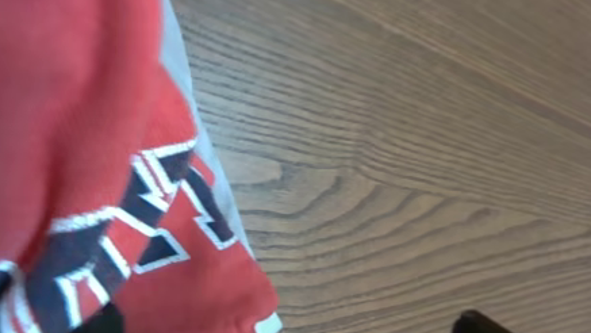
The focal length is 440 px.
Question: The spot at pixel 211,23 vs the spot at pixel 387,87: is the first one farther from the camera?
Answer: no

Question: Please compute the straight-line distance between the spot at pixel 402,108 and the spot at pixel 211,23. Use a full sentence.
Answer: The Euclidean distance from the spot at pixel 402,108 to the spot at pixel 211,23 measures 127 mm.

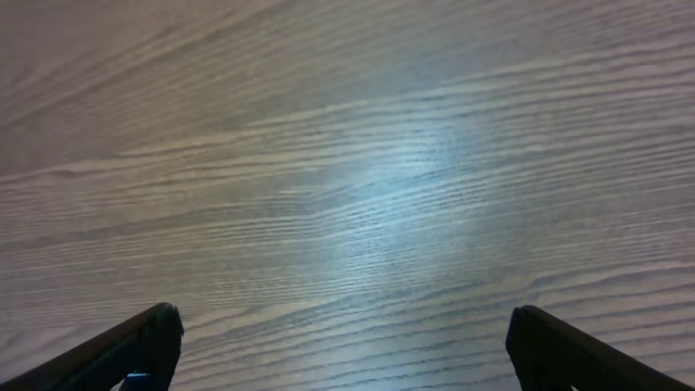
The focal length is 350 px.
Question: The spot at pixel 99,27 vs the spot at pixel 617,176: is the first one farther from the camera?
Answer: yes

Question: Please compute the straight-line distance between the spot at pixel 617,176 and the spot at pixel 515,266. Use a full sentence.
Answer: The Euclidean distance from the spot at pixel 617,176 to the spot at pixel 515,266 measures 100 mm.

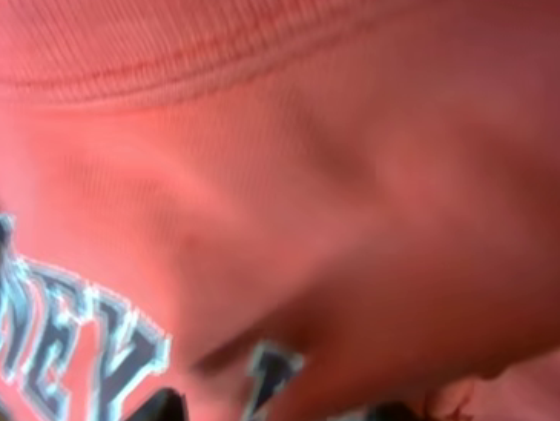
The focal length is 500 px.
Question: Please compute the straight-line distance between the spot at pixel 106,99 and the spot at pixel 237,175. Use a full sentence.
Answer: The Euclidean distance from the spot at pixel 106,99 to the spot at pixel 237,175 measures 32 mm.

